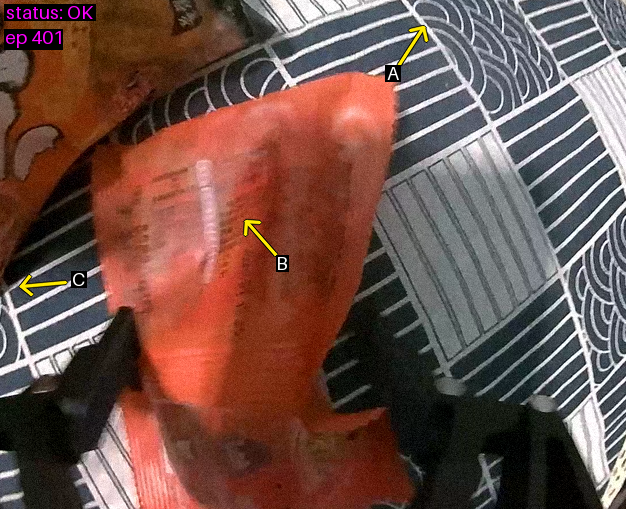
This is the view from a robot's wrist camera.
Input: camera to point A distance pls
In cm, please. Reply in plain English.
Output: About 13.2 cm.
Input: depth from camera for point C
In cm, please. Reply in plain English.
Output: Maybe 10.5 cm.
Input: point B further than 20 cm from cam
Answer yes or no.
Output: No.
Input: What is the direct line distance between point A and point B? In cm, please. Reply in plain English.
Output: I'd say 12.5 cm.
